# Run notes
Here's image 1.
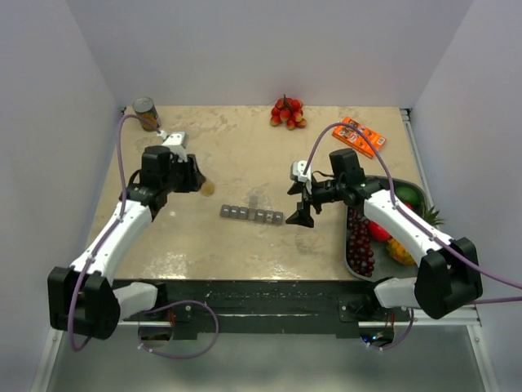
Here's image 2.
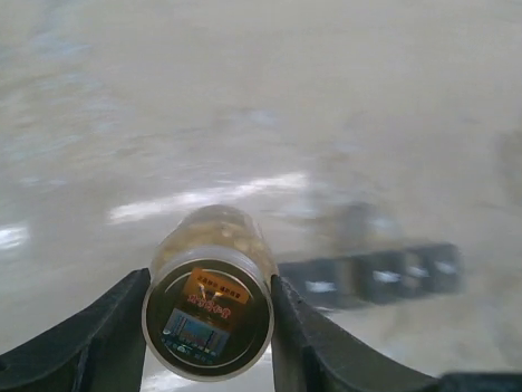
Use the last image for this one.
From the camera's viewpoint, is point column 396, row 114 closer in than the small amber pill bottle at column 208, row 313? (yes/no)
no
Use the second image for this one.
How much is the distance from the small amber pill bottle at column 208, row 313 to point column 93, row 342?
1.8 in
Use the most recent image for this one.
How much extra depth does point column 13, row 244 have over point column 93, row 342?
7.1 in
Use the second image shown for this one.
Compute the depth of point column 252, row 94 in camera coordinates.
13.1 in
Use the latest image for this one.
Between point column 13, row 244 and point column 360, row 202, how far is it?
10.0 in
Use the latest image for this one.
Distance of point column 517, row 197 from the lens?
16.2 in
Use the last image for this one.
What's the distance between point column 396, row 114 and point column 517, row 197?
5.7 in
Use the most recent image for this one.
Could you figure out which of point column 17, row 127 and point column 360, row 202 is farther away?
point column 360, row 202
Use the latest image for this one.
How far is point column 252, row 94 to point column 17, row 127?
6.5 in
